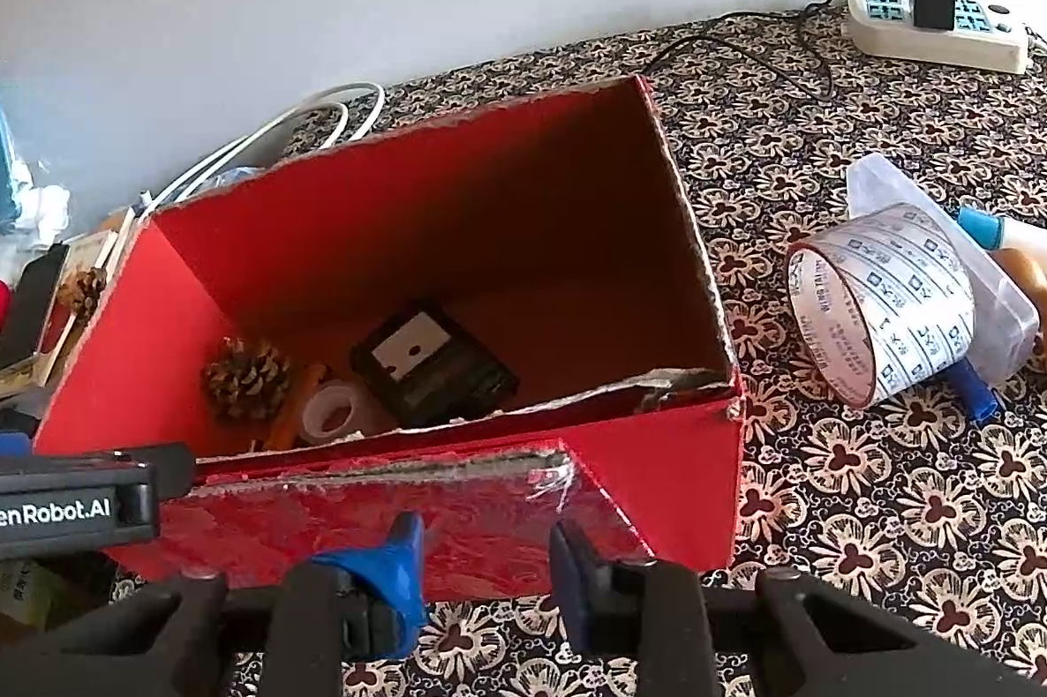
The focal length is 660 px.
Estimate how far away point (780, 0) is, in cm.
53.3
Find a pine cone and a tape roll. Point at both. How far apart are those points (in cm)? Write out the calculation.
Pine cone: at (247, 380), depth ~ 37.0 cm
Tape roll: at (880, 288), depth ~ 23.5 cm
Gap across the image ~ 30.5 cm
Depth gap = 37.0 - 23.5 = 13.5 cm
Distance = sqrt(gap across the image**2 + depth gap**2) = sqrt(30.5**2 + 13.5**2) = 33.4 cm
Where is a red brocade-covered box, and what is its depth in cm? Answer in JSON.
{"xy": [541, 217], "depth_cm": 35.2}
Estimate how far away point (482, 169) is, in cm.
33.0
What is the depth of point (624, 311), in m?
0.36
